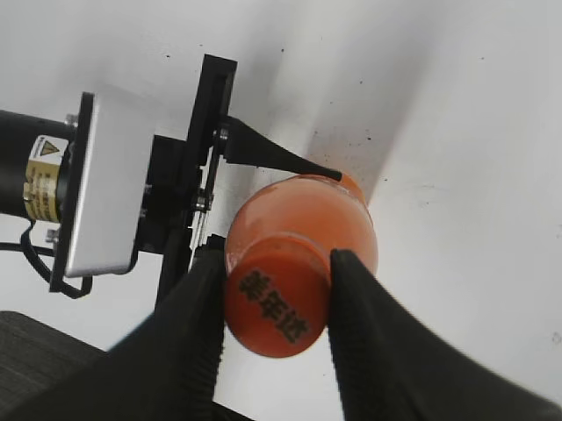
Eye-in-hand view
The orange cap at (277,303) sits 0.9 centimetres from the gripper's fingertips.
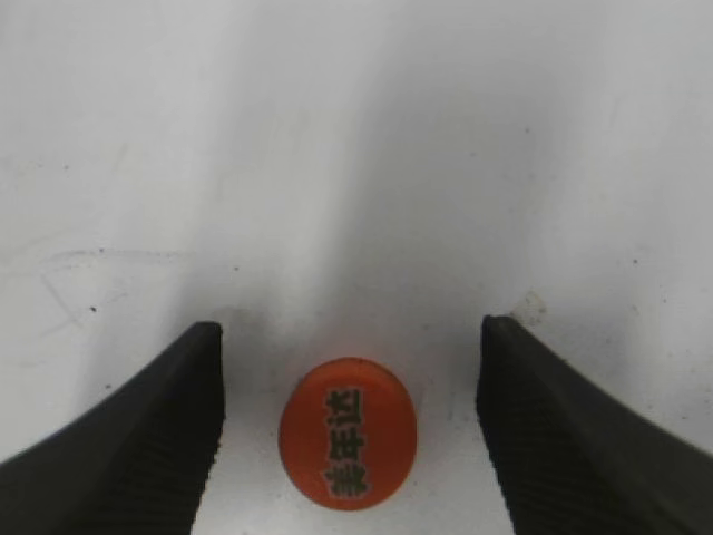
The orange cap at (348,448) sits 1.8 centimetres from the gripper's fingertips.
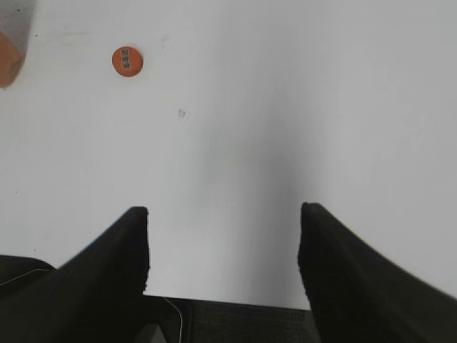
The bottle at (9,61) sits 32.0 centimetres from the gripper's fingertips.
